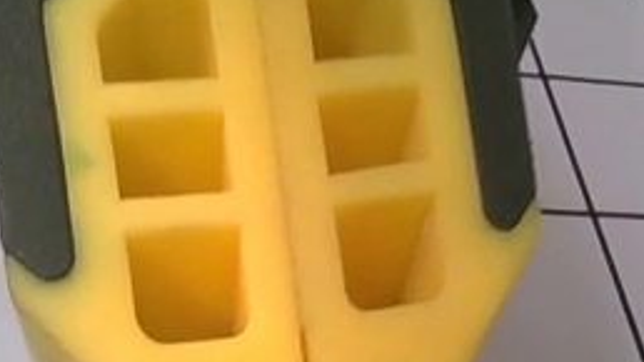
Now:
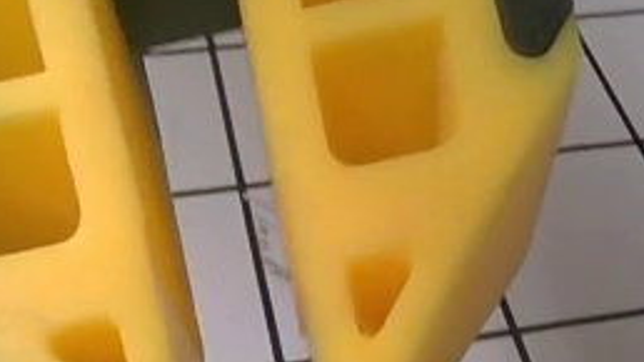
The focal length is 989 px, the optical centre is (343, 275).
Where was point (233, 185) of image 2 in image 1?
hidden
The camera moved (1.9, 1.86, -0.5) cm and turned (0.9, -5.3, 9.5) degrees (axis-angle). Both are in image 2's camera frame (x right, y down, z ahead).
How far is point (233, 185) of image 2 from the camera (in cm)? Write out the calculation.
Match in image 1: hidden, so can't triangulate
Depth by eye: about 45.6 cm
